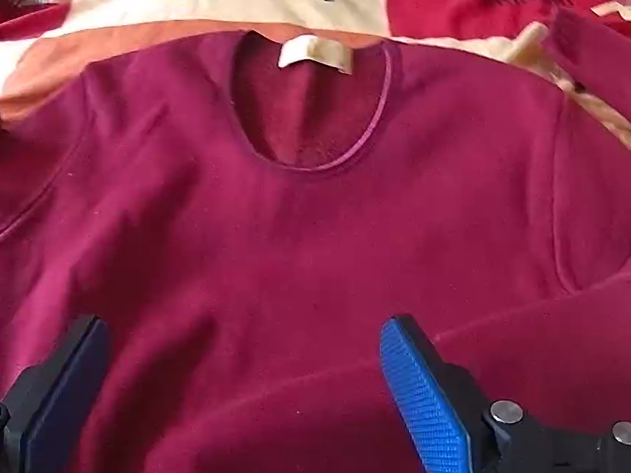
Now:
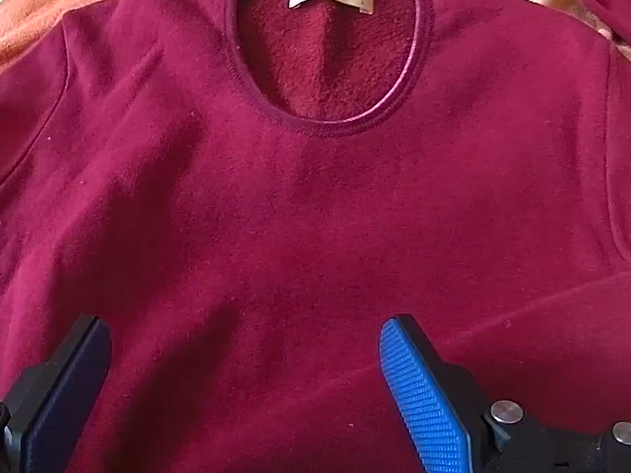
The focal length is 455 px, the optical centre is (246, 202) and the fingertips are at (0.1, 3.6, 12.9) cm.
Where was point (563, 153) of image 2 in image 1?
[513, 194]
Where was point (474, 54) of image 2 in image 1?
[436, 109]
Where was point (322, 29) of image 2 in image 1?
[305, 87]
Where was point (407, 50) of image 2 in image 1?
[377, 106]
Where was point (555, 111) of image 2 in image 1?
[507, 157]
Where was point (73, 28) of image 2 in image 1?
[94, 78]
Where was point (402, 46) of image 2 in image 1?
[373, 102]
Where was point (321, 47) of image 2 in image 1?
[303, 103]
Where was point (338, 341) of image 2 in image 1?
[300, 351]
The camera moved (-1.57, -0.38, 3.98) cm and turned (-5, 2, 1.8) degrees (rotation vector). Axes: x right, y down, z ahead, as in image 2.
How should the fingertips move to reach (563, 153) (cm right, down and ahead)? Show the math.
Match in image 1: (513, 194)
Lens distortion: too large to triangulate
Depth by eye ≈ 17.5 cm
Right of the camera ≈ 14.9 cm
Down from the camera ≈ -2.3 cm
From the fingertips = (right, down, depth) − fingertips = (14.9, -2.3, 17.5) − (0.1, 3.6, 12.9) = (14.8, -5.9, 4.6) cm
Is that point where the fingertips would close? no
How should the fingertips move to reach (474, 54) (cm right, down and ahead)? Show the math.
Match in image 1: (436, 109)
Lens distortion: too large to triangulate
Depth by eye ≈ 19.8 cm
Right of the camera ≈ 11.4 cm
Down from the camera ≈ -7.3 cm
From the fingertips = (right, down, depth) − fingertips = (11.4, -7.3, 19.8) − (0.1, 3.6, 12.9) = (11.3, -10.9, 6.9) cm
Is that point where the fingertips would close? no
